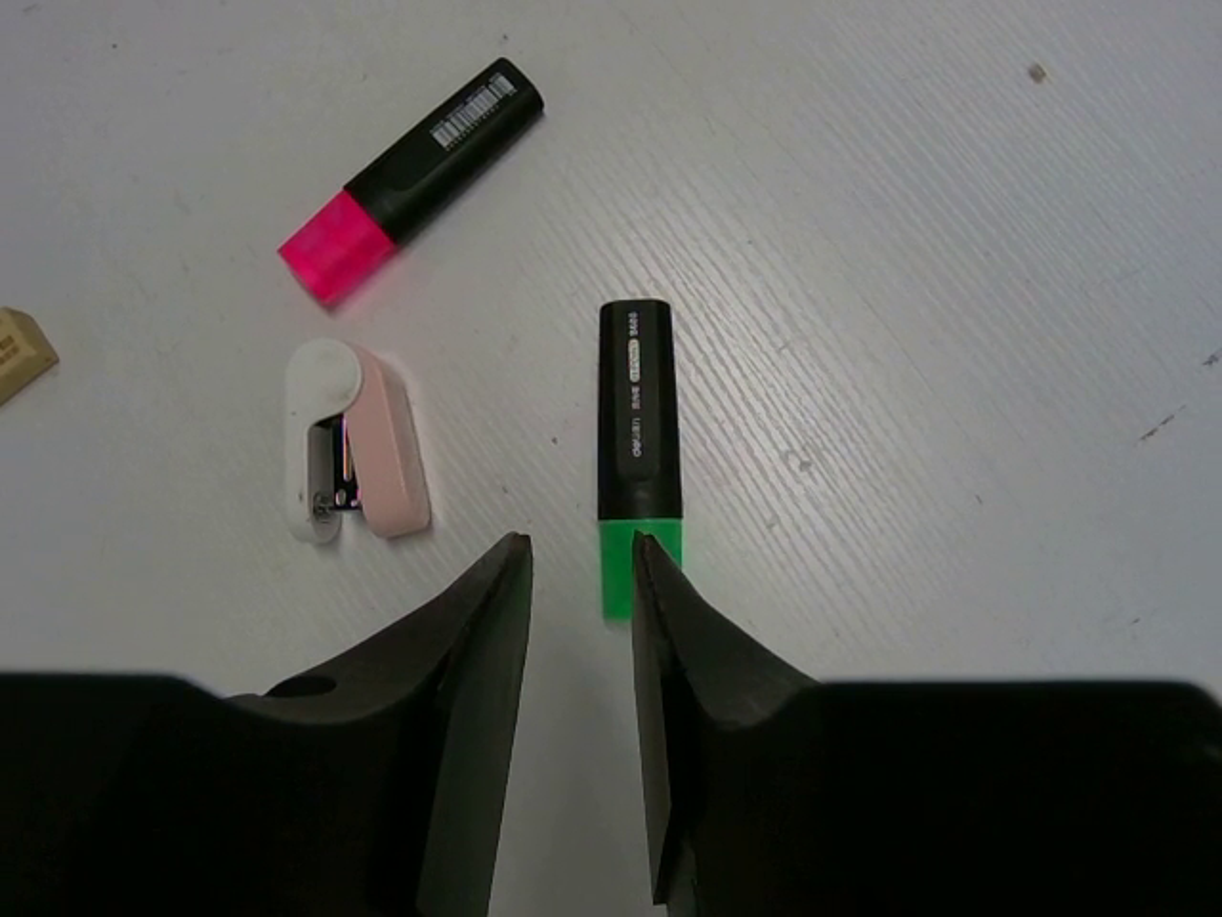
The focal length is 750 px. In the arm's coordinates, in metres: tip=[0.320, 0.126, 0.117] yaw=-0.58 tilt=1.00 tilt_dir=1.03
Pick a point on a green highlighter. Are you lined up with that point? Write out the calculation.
Green highlighter: at (638, 400)
Spot straight below the gripper: (611, 553)
Gap right in the image ~ 0.008 m
Gap up in the image ~ 0.050 m
Image right, in the arm's axes = (cos(yaw), sin(yaw)) = (cos(-0.58), sin(-0.58)) = (0.836, -0.548)
Image up, in the arm's axes = (-sin(yaw), cos(yaw)) = (0.548, 0.836)
Move = gap right * image right + gap up * image up = 0.008 * (0.836, -0.548) + 0.050 * (0.548, 0.836) = (0.034, 0.037) m
Target = tip + move = (0.320, 0.126) + (0.034, 0.037) = (0.354, 0.163) m
Length of the move = sqrt(0.034**2 + 0.037**2) = 0.050 m
Lined up (within 0.02 m)? 0.050 >= 0.02, so no
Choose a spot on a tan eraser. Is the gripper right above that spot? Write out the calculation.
Tan eraser: at (27, 354)
Spot straight below the gripper: (611, 553)
Gap right in the image ~ -0.211 m
Gap up in the image ~ 0.069 m
Image right, in the arm's axes = (cos(yaw), sin(yaw)) = (cos(-0.58), sin(-0.58)) = (0.836, -0.548)
Image up, in the arm's axes = (-sin(yaw), cos(yaw)) = (0.548, 0.836)
Move = gap right * image right + gap up * image up = -0.211 * (0.836, -0.548) + 0.069 * (0.548, 0.836) = (-0.139, 0.173) m
Target = tip + move = (0.320, 0.126) + (-0.139, 0.173) = (0.181, 0.299) m
Length of the move = sqrt((-0.139)**2 + 0.173**2) = 0.222 m
Lined up (within 0.02 m)? 0.222 >= 0.02, so no
